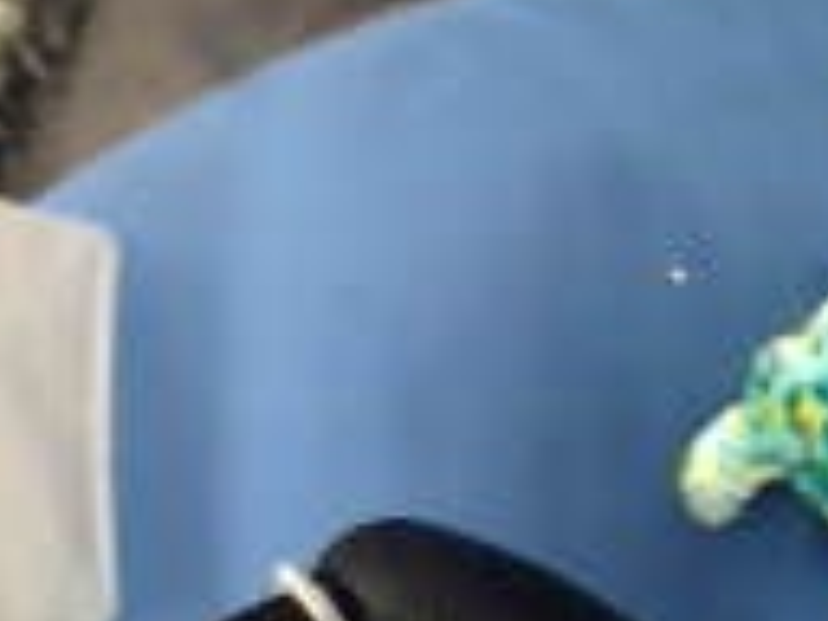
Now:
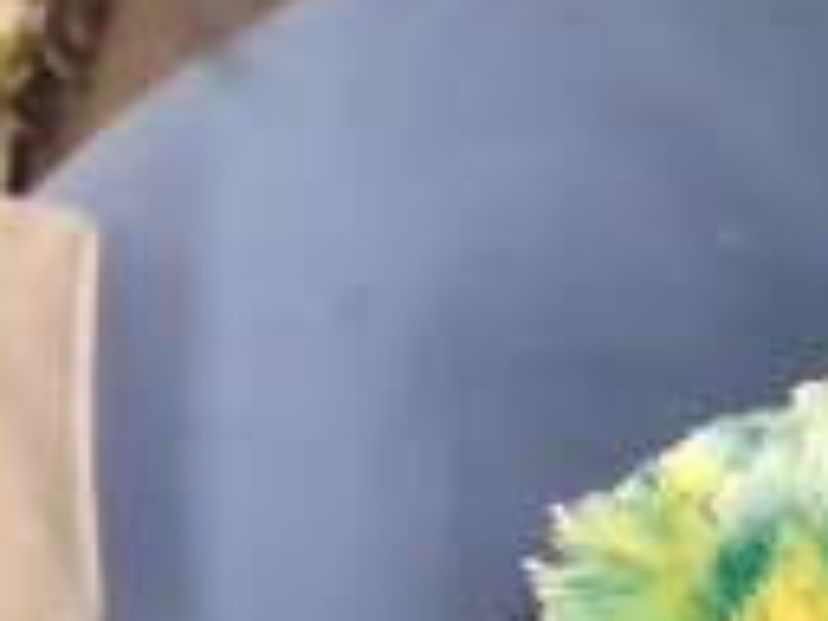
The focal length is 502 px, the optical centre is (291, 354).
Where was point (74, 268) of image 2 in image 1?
[94, 277]
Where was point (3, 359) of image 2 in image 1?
[24, 364]
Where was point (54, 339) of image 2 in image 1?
[72, 345]
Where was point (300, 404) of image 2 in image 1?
[315, 405]
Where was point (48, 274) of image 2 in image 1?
[66, 284]
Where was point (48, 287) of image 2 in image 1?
[66, 296]
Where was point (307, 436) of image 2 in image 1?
[322, 433]
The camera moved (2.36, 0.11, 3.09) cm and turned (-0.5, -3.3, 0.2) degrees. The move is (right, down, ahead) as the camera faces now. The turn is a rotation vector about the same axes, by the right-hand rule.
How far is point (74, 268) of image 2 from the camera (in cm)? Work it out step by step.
Match in image 1: (94, 277)
Lens distortion: too large to triangulate
Depth: about 33.9 cm
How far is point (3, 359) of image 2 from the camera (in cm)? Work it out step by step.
Match in image 1: (24, 364)
Lens distortion: too large to triangulate
Depth: about 30.2 cm
